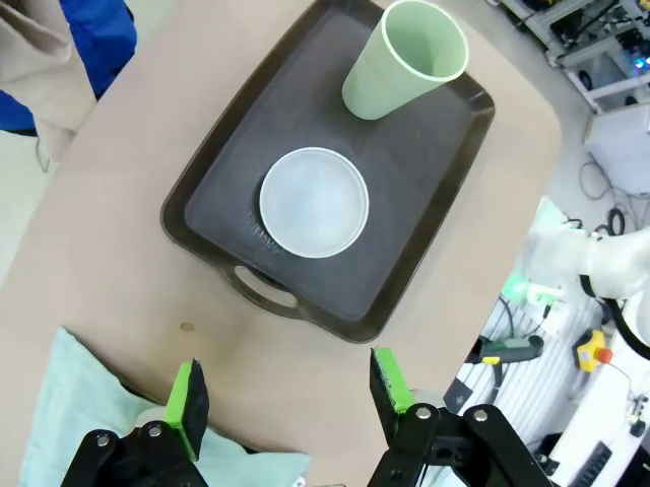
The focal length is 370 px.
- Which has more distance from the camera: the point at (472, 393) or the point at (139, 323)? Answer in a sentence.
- The point at (472, 393) is the farther one.
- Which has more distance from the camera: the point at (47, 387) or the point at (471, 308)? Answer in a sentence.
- The point at (471, 308) is the farther one.
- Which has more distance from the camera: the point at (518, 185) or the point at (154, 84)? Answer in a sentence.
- The point at (518, 185) is the farther one.
